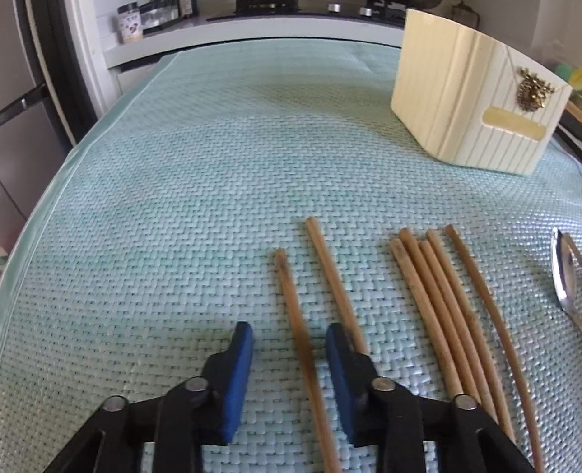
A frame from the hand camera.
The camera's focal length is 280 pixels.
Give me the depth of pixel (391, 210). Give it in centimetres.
17.5 centimetres.
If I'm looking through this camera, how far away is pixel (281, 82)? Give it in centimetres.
32.0 centimetres.
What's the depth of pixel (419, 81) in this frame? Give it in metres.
0.209 metres.
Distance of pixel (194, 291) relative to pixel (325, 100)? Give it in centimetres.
24.7 centimetres.
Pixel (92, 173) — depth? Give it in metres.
0.207 metres.
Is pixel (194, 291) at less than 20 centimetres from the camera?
Yes.
